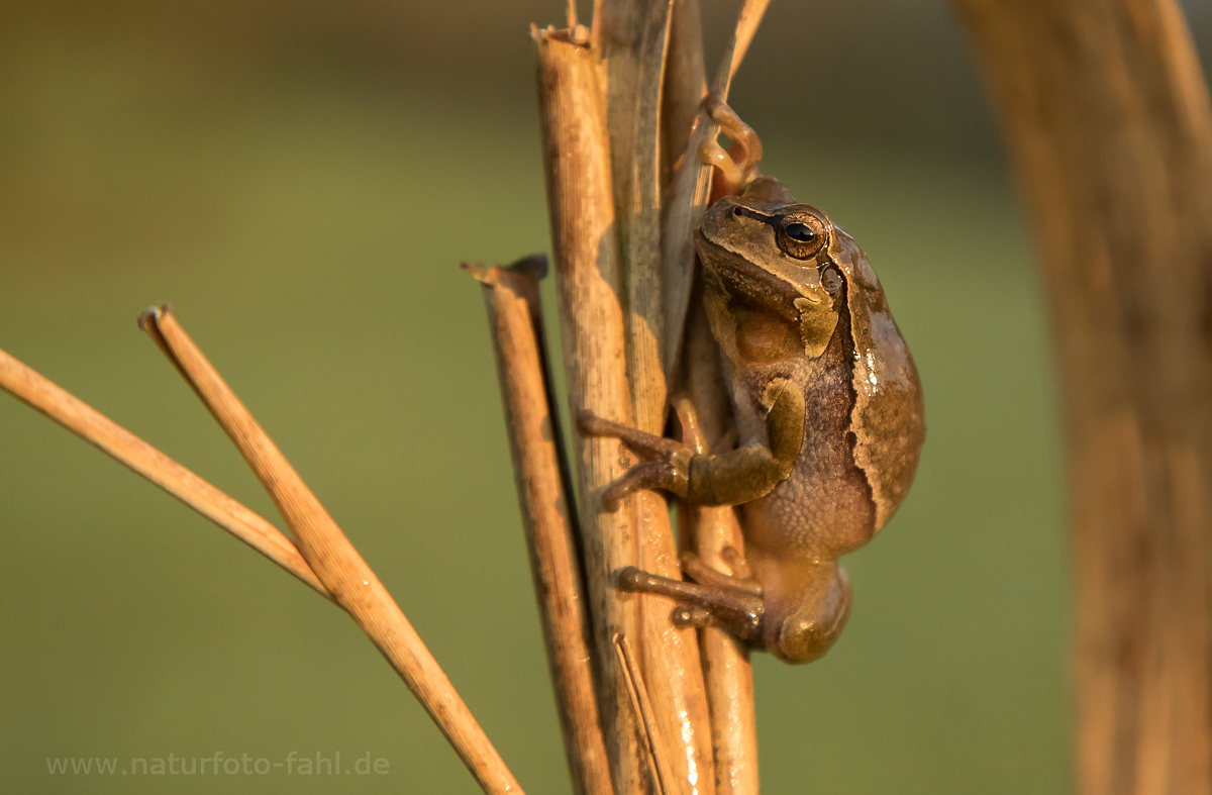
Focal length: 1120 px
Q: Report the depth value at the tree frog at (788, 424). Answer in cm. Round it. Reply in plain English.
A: The distance between the lens and the tree frog at (788, 424) is 10 cm.
